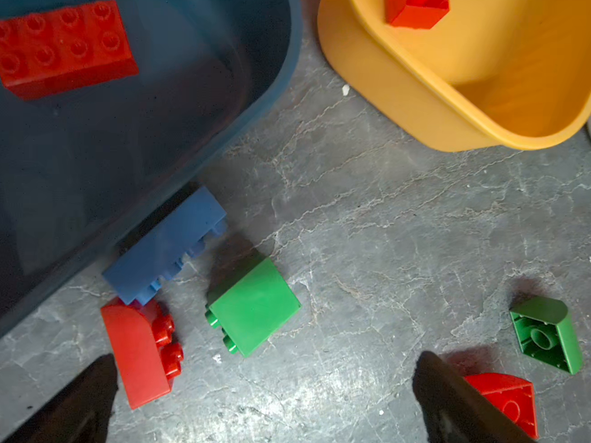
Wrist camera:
To bring the side-lying blue brick at [164, 247] toward the eight-stud red brick at [60, 48], should the gripper drag it leftward in the image?

yes

With pixel x growing to the right, is the x of the side-lying blue brick at [164, 247] minus the x of the eight-stud red brick at [60, 48] positive or negative?

positive

Scanning the photo from top to bottom, which of the side-lying blue brick at [164, 247] or the rounded red brick at [140, 350] would you reach last?

the rounded red brick

If a sideways scanning beam hits the rounded red brick at [140, 350] after the green brick at [253, 305], is it travelling toward the left or right?

left

